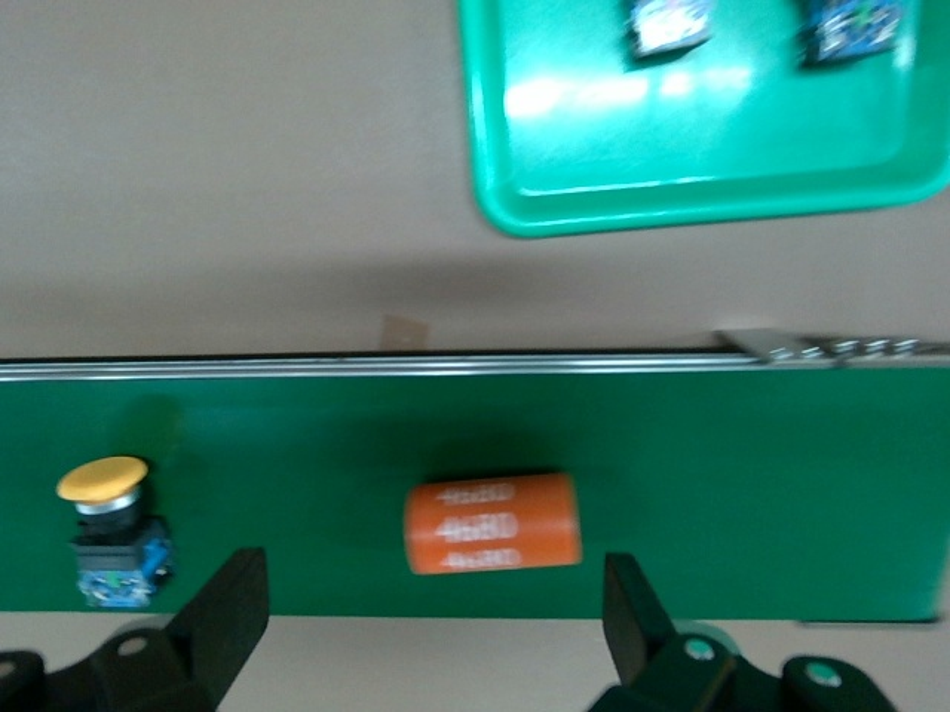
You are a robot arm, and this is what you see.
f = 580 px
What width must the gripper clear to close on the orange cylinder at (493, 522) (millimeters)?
Somewhere near 45 mm.
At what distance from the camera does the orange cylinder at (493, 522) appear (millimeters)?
278 mm, roughly.
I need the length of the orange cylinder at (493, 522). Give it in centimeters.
Around 8.4 cm, longest side.
